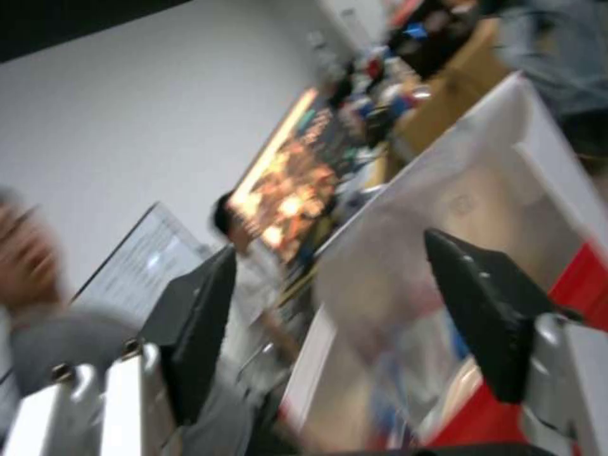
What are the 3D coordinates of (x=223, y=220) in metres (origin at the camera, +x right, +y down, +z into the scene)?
(-0.455, -0.047, 1.758)

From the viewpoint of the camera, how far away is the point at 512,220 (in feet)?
1.13

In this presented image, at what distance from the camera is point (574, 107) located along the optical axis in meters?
1.42

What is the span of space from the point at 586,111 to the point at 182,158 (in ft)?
10.23

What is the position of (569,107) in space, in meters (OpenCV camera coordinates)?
(1.255, -0.439, 1.437)

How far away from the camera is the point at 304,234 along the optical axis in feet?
4.63

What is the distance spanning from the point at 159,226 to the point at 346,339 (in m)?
2.61

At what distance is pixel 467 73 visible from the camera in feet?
4.30

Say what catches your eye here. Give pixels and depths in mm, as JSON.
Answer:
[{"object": "bag", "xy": [482, 190], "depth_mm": 346}]

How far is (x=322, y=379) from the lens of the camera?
1.437 ft

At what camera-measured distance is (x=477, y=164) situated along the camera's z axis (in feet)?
1.11

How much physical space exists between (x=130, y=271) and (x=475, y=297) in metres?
2.74

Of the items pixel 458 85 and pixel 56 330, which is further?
pixel 458 85

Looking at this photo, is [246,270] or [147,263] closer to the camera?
[246,270]

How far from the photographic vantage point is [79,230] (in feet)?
8.00

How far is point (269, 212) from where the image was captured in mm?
1373

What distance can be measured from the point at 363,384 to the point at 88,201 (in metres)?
2.83

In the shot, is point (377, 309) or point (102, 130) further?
point (102, 130)
